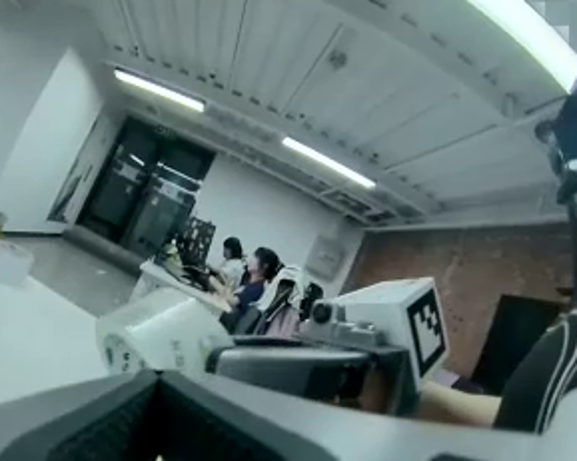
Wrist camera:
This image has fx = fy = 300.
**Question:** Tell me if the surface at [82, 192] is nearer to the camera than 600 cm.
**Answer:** Yes.

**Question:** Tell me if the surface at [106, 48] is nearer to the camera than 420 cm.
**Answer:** Yes.

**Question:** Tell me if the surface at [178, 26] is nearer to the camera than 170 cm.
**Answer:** No.

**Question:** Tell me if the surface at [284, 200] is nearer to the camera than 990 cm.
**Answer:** Yes.

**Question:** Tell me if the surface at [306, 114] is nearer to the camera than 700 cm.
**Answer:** Yes.

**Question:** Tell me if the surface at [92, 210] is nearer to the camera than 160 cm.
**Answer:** No.

